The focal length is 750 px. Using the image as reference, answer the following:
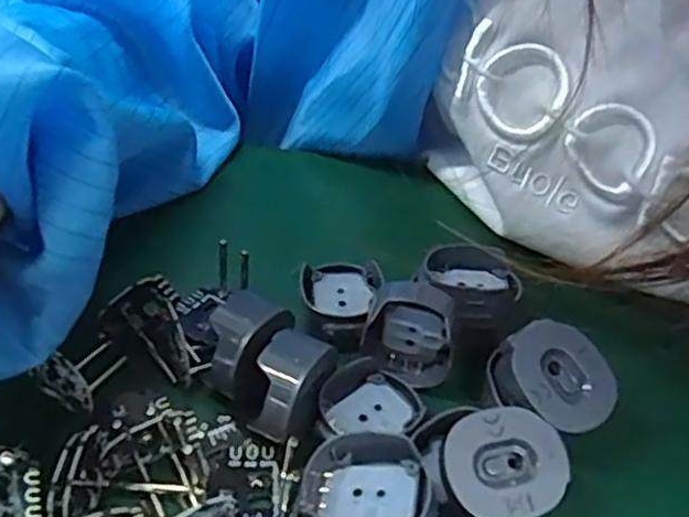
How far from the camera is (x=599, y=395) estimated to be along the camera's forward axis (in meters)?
0.19

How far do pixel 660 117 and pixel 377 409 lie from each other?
0.10m

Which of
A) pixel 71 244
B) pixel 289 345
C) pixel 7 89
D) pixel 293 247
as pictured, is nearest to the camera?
pixel 7 89

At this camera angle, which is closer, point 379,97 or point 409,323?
point 409,323

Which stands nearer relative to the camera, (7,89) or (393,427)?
(7,89)

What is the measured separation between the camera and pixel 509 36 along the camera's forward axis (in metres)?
0.21

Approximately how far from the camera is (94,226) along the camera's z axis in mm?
160

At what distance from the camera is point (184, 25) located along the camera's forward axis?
23.9 cm

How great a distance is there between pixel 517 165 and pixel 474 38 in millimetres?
41

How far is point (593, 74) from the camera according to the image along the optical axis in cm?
20.5

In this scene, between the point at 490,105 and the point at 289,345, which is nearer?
the point at 289,345

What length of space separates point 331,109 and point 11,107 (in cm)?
14.1

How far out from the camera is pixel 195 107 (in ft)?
0.88

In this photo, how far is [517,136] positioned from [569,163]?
1.7 cm

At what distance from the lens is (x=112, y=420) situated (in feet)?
0.64

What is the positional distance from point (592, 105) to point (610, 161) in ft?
0.05

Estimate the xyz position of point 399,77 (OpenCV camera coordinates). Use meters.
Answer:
(0.018, -0.058, 0.237)

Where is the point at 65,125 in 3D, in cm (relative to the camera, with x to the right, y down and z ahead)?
(-5.7, -2.7, 15.2)

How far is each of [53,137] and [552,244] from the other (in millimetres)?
150

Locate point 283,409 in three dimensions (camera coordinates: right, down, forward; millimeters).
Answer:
(-14, 36, 179)

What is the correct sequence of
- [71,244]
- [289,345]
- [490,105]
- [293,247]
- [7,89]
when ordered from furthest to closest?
[293,247] → [490,105] → [289,345] → [71,244] → [7,89]

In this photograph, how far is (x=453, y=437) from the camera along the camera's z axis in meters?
0.17

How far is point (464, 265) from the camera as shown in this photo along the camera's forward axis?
22.2 cm
